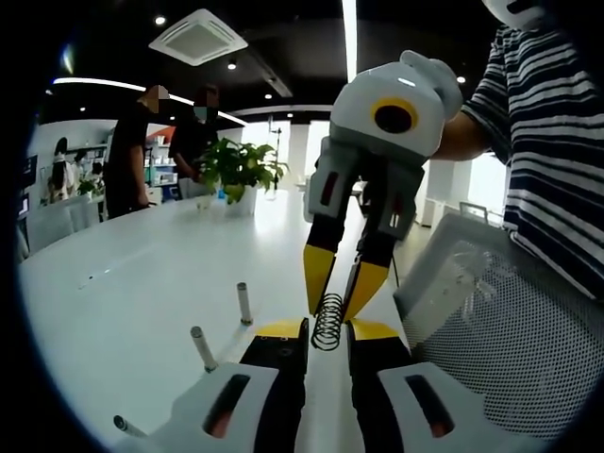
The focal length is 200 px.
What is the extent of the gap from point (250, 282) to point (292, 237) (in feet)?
0.890

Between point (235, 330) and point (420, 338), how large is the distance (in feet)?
0.797

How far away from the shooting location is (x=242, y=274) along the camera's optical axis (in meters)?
0.342

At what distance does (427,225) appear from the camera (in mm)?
3757

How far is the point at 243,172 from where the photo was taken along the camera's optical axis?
0.723 metres

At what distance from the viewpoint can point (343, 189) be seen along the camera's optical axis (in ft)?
0.441

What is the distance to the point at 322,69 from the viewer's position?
257.1 cm

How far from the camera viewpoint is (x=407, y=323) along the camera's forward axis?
260mm

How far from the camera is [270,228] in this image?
644mm

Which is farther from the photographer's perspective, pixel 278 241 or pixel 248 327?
pixel 278 241

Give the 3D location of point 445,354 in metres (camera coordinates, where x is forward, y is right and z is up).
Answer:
(0.167, 0.151, -0.143)

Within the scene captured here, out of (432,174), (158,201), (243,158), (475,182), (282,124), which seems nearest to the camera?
(243,158)

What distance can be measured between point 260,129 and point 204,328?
17.595 ft

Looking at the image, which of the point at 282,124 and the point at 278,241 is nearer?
the point at 278,241

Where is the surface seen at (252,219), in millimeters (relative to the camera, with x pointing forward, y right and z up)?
(752, -256, 52)

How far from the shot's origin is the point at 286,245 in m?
0.507

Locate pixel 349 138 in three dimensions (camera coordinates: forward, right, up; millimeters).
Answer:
(127, 22, 66)

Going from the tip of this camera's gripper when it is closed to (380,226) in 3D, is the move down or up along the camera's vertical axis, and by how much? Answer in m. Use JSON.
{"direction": "up", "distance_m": 0.063}

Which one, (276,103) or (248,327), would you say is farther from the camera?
(276,103)

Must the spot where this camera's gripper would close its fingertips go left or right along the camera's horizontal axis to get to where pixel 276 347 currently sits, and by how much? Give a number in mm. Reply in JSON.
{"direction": "left", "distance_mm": 22}

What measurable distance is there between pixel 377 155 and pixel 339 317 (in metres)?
0.119

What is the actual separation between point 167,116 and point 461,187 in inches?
279.07

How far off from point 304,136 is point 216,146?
13.825 ft

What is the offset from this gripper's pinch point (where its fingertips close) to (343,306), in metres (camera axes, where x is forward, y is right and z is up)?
(0.008, 0.013, 0.011)

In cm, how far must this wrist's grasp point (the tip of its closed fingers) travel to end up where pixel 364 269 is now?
4.5

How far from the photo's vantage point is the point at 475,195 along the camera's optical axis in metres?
2.923

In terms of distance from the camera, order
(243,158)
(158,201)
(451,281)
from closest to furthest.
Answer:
1. (451,281)
2. (243,158)
3. (158,201)
